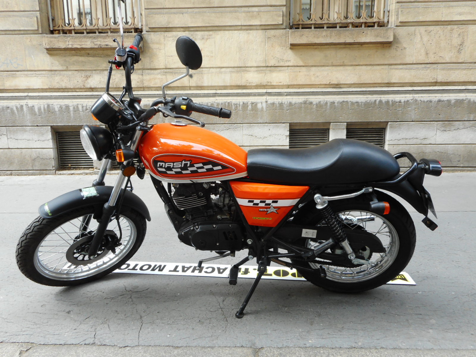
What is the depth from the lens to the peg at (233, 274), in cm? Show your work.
Edge pixels: (234, 266), (231, 285)
True size parallel to the image plane ≈ 8.2 cm
Size in the image = sqrt((234 - 231)^2 + (285 - 266)^2) = 19 px
Focal length ≈ 340 px
Distance = focal length * true size / size in the image = 340 * 8.2 / 19 = 146.7 cm
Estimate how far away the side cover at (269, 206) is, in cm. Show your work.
Edge pixels: (229, 182), (309, 187)
True size parallel to the image plane ≈ 34.3 cm
Size in the image = sqrt((309 - 229)^2 + (187 - 182)^2) = 80 px
Distance = focal length * true size / size in the image = 340 * 34.3 / 80 = 145.8 cm
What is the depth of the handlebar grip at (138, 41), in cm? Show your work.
Edge pixels: (141, 33), (135, 46)
True size parallel to the image plane ≈ 6.7 cm
Size in the image = sqrt((141 - 135)^2 + (46 - 33)^2) = 14 px
Distance = focal length * true size / size in the image = 340 * 6.7 / 14 = 162.7 cm
